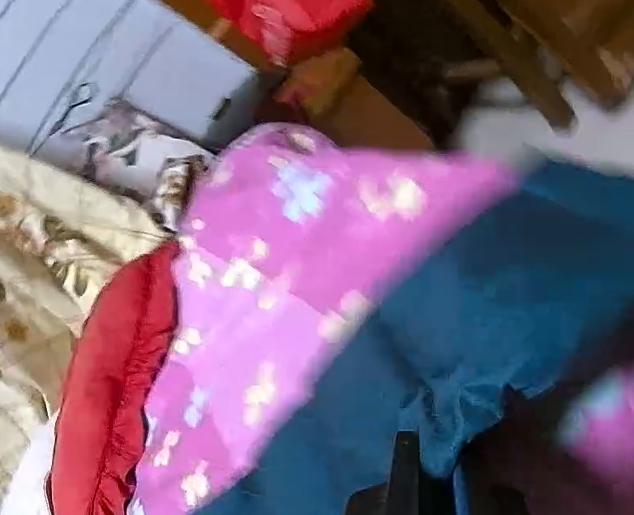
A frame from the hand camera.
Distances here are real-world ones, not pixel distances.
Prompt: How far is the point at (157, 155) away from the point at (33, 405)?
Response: approx. 53.9 centimetres

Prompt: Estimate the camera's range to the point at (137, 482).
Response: approx. 46.1 centimetres

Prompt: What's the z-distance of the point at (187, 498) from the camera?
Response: approx. 35.4 centimetres

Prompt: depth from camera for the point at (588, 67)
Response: approx. 71.8 centimetres

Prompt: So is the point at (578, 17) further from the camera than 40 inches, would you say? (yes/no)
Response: no

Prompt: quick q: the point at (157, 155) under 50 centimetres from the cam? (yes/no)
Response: no

